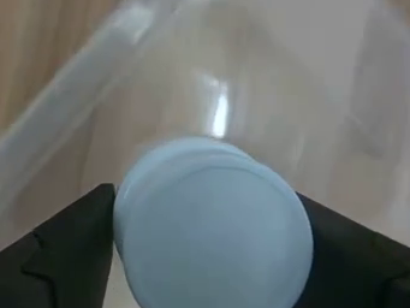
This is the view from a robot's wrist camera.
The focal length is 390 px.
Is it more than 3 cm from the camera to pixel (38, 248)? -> Yes.
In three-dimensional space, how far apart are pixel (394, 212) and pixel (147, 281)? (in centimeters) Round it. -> ~14 cm
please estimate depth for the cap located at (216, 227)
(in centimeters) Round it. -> The cap located at (216, 227) sits about 7 cm away.
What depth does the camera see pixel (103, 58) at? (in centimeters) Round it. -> Close to 14 cm.
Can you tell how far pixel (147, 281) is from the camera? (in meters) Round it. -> About 0.07 m.
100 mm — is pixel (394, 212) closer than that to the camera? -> No.
